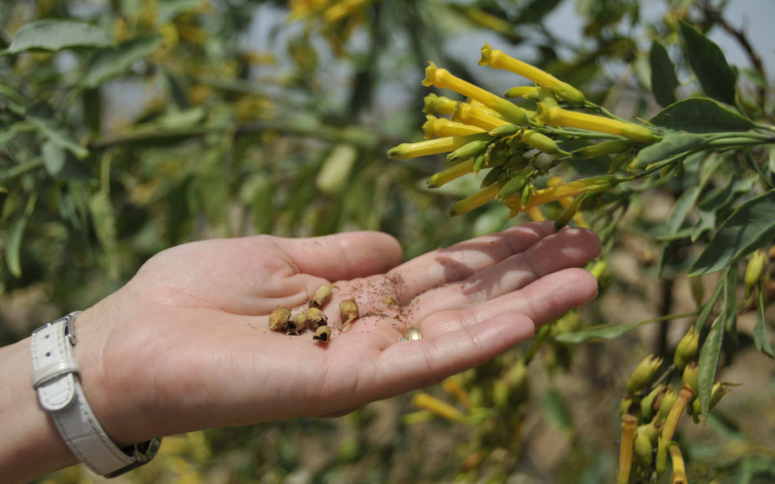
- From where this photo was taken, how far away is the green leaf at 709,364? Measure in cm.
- 18.2 cm
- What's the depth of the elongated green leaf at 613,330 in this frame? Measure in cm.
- 20.9 cm
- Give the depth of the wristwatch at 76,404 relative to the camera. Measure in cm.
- 20.1 cm
